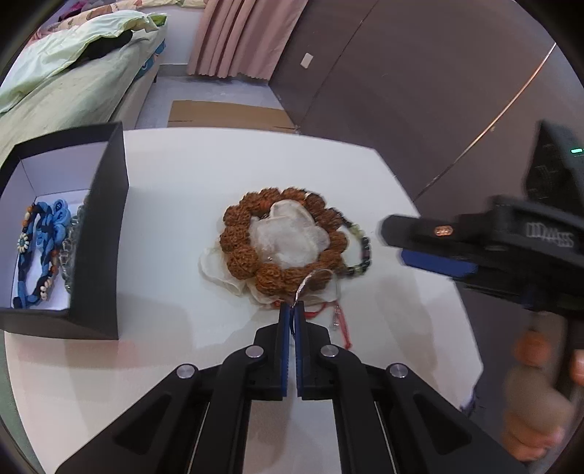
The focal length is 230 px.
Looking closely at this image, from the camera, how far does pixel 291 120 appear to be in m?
1.158

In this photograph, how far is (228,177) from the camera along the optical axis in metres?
0.178

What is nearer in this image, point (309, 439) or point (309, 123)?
point (309, 439)

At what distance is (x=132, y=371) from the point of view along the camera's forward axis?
0.281ft

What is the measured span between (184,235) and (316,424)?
0.151 metres

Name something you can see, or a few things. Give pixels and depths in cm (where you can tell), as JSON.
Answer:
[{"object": "thin silver bangle", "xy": [305, 282]}, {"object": "white gauze pouch", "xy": [288, 233], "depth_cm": 13.9}, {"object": "grey bead bracelet", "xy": [69, 248]}, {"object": "blue braided bracelet", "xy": [37, 248]}]

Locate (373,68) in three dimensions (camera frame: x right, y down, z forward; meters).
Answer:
(0.316, -0.702, 0.608)

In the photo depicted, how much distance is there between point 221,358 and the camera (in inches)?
4.38

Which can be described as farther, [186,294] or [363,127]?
[363,127]

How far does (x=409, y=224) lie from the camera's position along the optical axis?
0.108m

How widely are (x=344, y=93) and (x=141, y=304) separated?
1018mm

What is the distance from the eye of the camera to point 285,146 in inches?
9.11

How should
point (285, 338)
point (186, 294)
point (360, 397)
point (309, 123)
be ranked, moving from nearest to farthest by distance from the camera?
point (360, 397) → point (285, 338) → point (186, 294) → point (309, 123)

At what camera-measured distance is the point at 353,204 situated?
22.3 centimetres

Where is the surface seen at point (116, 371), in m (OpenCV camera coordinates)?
(-0.096, 0.067, 0.081)

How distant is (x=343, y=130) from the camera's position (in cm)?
82.7

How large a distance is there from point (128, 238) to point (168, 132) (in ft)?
0.410

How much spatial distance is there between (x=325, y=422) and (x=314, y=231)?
128 mm
